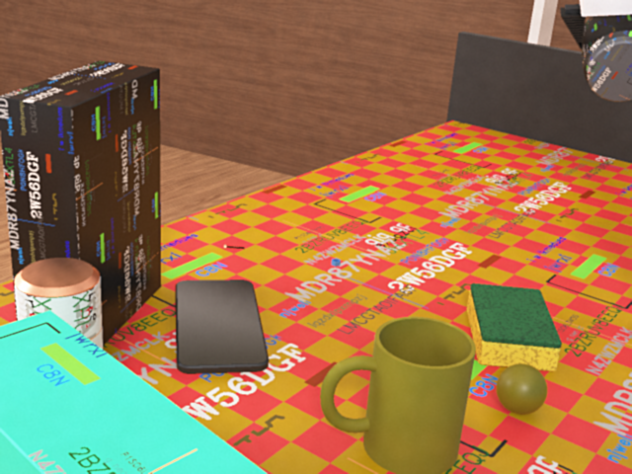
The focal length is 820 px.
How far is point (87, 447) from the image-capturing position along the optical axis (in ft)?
1.119

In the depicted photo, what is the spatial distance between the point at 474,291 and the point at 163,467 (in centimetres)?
49.8

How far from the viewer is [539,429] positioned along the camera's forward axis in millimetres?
636

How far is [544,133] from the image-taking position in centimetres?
139.1

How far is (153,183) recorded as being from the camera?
75.0 cm

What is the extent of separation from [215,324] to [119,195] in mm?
144

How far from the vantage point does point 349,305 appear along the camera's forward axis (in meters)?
0.802

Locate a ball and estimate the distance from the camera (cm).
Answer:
(521, 389), 63.0 cm

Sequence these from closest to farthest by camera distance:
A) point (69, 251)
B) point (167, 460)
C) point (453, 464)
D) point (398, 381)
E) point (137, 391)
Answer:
point (167, 460) < point (137, 391) < point (398, 381) < point (453, 464) < point (69, 251)

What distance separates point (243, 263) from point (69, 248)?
268 mm

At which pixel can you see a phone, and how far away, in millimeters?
[218,328], 727 millimeters

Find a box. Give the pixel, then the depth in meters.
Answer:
(88, 179), 0.628 meters

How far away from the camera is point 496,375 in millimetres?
702

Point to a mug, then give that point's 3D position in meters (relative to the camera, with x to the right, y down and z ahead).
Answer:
(410, 395), at (0.063, 0.106, 0.548)

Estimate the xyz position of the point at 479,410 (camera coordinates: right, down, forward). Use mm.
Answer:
(131, 139, 653)

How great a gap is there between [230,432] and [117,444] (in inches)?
10.56

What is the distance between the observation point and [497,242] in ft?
3.200

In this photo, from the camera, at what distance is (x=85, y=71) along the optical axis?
2.267 ft

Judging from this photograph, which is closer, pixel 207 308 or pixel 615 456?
pixel 615 456

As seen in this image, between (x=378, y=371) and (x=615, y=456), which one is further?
(x=615, y=456)

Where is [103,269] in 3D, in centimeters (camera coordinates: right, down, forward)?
(-17.7, 2.7, 67.7)
